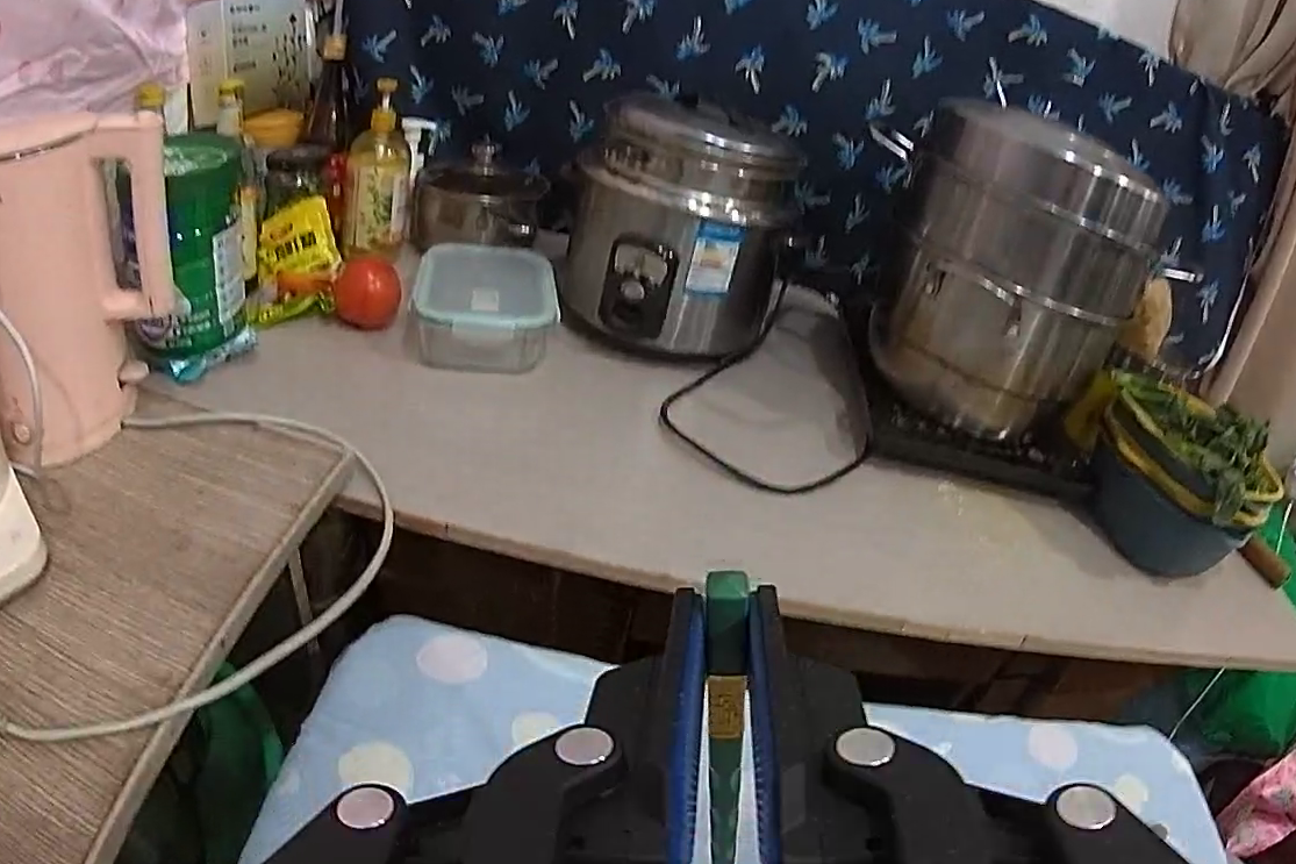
To slide the stacked steel steamer toward the centre of the photo, which side of it should you push on, right or left?
Answer:
Right.
If you faced the camera, which of your ears, right or left, would be nearer to the stacked steel steamer?
Answer:
Left.
Split the photo with one vertical cut so the tomato @ (x=369, y=276) and the rice cooker land in different parts: is the rice cooker in the right or left part?
Answer:
Right.
If the image were rotated 180 degrees, which side of the rice cooker would the tomato @ (x=369, y=276) be on, left or right?
Answer:
Right.
